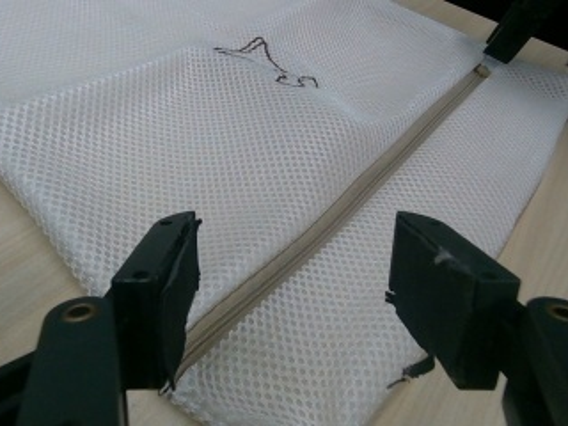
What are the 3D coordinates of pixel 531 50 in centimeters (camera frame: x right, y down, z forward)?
(24.6, -16.2, 39.4)

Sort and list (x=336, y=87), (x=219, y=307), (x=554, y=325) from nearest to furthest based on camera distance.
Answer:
1. (x=554, y=325)
2. (x=219, y=307)
3. (x=336, y=87)

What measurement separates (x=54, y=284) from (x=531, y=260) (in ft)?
0.813

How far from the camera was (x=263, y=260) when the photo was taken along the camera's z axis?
7.15 inches

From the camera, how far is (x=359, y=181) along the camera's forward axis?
0.235m

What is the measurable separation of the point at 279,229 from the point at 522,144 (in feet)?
0.666

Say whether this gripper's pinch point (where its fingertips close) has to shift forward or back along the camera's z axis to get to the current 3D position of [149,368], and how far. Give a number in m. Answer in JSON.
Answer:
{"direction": "back", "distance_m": 0.043}

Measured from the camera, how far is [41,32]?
272 mm

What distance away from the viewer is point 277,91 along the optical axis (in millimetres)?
263

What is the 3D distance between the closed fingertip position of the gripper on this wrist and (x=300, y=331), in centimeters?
6.8

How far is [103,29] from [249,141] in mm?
164

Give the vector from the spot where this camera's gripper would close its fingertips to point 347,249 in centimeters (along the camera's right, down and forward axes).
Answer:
(2.9, 1.2, 9.0)

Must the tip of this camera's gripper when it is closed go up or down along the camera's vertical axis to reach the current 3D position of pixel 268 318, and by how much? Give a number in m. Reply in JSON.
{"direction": "down", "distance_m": 0.038}

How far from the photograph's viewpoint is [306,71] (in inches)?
11.64

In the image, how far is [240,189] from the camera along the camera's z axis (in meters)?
0.212

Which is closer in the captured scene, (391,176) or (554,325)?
(554,325)

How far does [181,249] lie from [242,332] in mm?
86

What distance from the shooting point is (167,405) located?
0.465ft

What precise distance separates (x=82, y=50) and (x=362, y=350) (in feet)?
0.883

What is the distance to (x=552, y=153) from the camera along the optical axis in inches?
11.46

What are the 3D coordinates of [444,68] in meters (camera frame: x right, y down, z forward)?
(0.135, -0.122, 0.331)

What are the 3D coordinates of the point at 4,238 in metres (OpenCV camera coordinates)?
(-0.130, 0.012, 0.171)

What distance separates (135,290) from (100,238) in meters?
0.120

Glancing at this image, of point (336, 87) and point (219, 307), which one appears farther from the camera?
point (336, 87)

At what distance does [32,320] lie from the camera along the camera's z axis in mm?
151

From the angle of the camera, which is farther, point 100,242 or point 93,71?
point 93,71

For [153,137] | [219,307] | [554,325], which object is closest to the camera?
[554,325]
